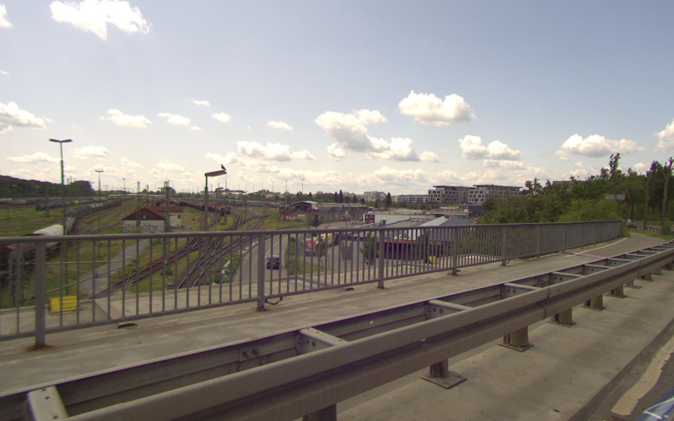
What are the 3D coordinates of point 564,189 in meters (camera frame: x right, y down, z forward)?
(33.75, -2.94, 61.67)

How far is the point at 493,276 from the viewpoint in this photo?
824 cm

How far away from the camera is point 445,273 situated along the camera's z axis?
28.0 ft

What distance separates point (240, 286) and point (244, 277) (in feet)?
16.7

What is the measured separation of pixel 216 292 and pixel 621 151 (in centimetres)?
5780

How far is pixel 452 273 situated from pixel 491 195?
2066cm

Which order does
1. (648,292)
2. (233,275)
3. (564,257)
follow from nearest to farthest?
(648,292)
(564,257)
(233,275)

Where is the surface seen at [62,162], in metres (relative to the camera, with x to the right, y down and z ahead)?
(-15.84, -2.65, 23.23)

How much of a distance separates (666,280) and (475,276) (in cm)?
422

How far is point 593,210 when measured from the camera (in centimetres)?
2588

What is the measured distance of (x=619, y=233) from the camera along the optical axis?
2191 cm

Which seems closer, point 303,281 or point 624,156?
point 303,281

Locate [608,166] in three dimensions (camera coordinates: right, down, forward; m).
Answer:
(38.41, -5.94, 58.78)

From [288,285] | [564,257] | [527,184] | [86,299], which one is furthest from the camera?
[527,184]

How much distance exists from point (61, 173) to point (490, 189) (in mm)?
26880

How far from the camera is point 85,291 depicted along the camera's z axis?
134ft

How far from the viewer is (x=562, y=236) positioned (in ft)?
42.9

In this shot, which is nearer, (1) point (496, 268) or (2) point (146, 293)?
(1) point (496, 268)

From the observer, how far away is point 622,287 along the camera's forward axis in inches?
274

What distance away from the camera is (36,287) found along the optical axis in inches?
1463

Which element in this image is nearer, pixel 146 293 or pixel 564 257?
pixel 564 257

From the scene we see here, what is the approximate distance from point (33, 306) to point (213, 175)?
2925cm

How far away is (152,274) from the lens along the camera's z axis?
168 ft
